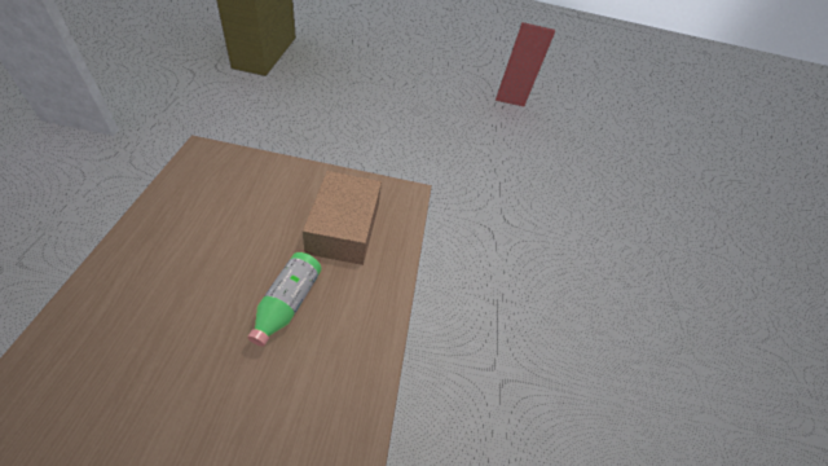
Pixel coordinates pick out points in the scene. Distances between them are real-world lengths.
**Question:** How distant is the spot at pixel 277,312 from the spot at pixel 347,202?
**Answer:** approx. 25.8 cm

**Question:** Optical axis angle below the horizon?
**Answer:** approx. 50 degrees

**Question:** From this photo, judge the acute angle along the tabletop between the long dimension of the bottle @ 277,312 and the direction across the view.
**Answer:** approx. 71 degrees

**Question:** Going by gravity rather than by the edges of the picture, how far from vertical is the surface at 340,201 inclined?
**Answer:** approx. 90 degrees

